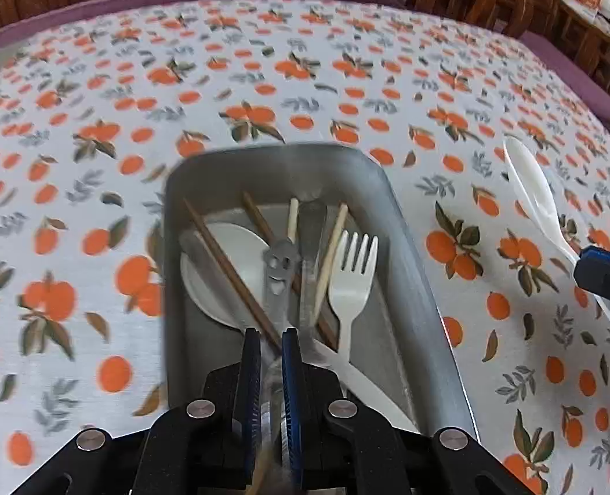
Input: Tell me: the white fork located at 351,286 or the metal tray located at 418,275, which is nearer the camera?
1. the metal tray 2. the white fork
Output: 1.
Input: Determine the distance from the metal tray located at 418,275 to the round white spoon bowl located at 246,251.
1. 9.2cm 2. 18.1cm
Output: 1.
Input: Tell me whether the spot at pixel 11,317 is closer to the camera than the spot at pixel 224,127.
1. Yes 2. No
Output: 1.
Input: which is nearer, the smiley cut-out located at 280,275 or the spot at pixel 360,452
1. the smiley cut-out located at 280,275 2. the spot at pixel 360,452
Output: 2.
